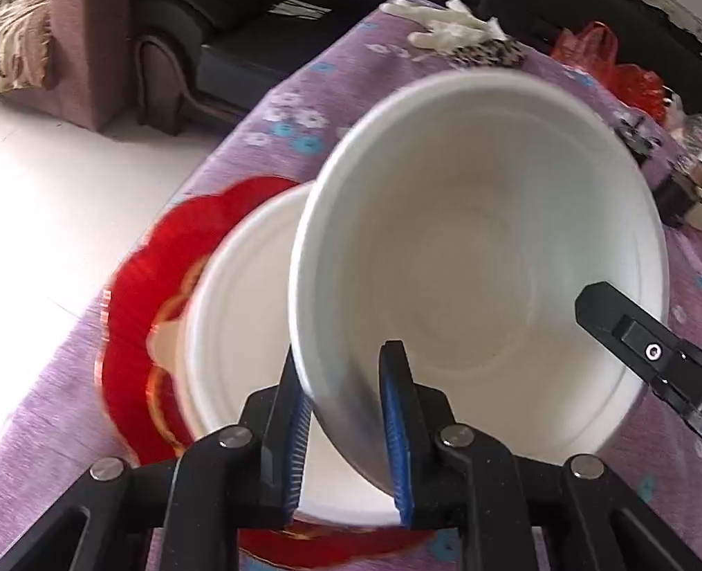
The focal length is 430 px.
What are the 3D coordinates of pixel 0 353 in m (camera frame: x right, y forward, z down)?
(-0.901, 0.813, 0.204)

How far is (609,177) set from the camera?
0.409ft

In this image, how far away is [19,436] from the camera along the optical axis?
0.538ft

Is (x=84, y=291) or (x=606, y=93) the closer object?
(x=606, y=93)

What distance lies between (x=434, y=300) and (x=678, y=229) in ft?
1.671

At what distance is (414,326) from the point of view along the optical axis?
143mm

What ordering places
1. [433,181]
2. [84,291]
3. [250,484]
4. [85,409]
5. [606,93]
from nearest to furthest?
[250,484] → [433,181] → [85,409] → [606,93] → [84,291]

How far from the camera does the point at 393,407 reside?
9.2 centimetres

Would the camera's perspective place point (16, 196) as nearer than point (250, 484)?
No

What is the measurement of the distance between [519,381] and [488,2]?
1445 mm

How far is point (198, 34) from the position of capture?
989 millimetres

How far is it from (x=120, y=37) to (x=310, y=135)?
1147mm

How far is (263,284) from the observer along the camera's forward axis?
186 millimetres

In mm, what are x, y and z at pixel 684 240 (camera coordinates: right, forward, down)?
(438, 431, -46)

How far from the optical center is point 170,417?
0.170 metres

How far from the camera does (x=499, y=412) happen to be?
5.77 inches

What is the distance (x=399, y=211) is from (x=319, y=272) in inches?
1.71

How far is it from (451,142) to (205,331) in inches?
4.66

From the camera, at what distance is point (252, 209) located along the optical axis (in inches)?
9.06

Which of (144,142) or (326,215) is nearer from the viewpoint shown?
(326,215)

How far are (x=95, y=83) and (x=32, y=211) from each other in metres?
0.448

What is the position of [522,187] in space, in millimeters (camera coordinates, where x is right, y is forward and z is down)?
(62, 141, -34)

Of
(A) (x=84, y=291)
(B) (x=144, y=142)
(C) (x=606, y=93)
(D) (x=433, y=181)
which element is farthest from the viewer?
(B) (x=144, y=142)
